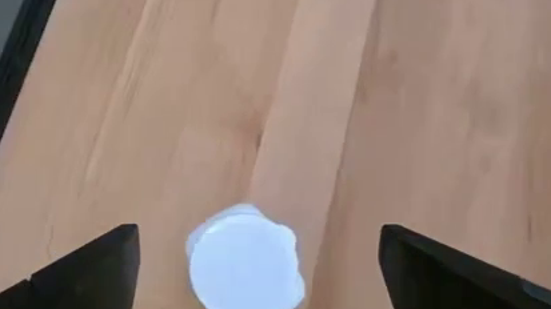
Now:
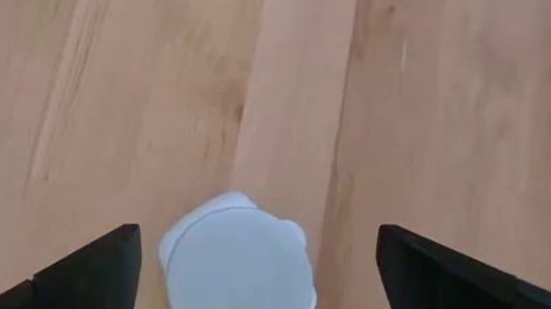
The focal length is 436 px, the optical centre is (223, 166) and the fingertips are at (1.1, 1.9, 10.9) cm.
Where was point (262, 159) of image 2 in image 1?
[274, 178]
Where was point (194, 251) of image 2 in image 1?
[215, 241]
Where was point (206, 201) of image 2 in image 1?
[224, 209]
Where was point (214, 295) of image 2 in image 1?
[227, 274]
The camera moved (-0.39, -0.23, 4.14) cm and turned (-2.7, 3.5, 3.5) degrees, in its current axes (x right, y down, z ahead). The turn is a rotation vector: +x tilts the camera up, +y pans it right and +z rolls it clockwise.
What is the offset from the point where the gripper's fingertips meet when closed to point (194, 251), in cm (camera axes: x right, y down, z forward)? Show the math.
Match in image 1: (215, 241)
Lens distortion: small
Without the rotation = (215, 241) rotated by (2.7, -3.5, -3.5) degrees = (192, 221)
Disparity in y = 221 - 251 = -30 px
Pixels from centre = 221 - 166 = 55 px
Depth = (focal length × move down - pixels from centre × move ahead) / disparity = (436 × (-0.23) - 55 × 4.14) / (-30) = (-100.28 - 227.7) / (-30) = -327.98 / (-30) = 10.9 cm
Right of the camera = (x - centre x) × depth / focal length = (194 - 223) × 10.9 / 436 = -0.7 cm
Down from the camera = (y - centre y) × depth / focal length = (251 - 166) × 10.9 / 436 = 2.1 cm
From the fingertips = (right, down, depth) - fingertips = (-0.7, 2.1, 10.9) - (1.1, 1.9, 10.9) = (-1.8, 0.2, 0.0) cm
Between the fingers? yes
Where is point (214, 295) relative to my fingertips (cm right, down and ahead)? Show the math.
Match in image 1: (227, 274)
Lens distortion: small
Without the rotation = (227, 274) rotated by (2.7, -3.5, -3.5) degrees = (206, 253)
Disparity in y = 253 - 295 = -42 px
Pixels from centre = 253 - 166 = 87 px
Depth = (focal length × move down - pixels from centre × move ahead) / disparity = (436 × (-0.23) - 87 × 4.14) / (-42) = (-100.28 - 360.18) / (-42) = -460.46 / (-42) = 11.0 cm
Right of the camera = (x - centre x) × depth / focal length = (214 - 223) × 11.0 / 436 = -0.2 cm
Down from the camera = (y - centre y) × depth / focal length = (295 - 166) × 11.0 / 436 = 3.3 cm
From the fingertips = (right, down, depth) - fingertips = (-0.2, 3.3, 11.0) - (1.1, 1.9, 10.9) = (-1.3, 1.4, 0.1) cm
Between the fingers? maybe
